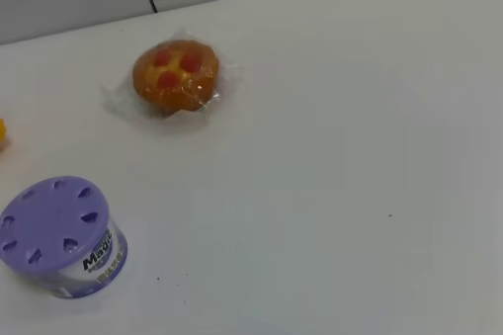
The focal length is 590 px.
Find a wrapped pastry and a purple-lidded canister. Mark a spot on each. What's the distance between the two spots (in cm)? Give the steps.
Wrapped pastry: at (176, 75), depth: about 52.4 cm
Purple-lidded canister: at (60, 238), depth: about 40.4 cm
Gap in the image plane: about 15.2 cm
Depth gap = 52.4 - 40.4 = 12.0 cm
Distance = sqrt(gap in the image plane^2 + depth gap^2) = sqrt(15.2^2 + 12.0^2) = 19.4 cm
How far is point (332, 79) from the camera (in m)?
0.545
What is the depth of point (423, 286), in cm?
40.9
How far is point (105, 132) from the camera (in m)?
0.538
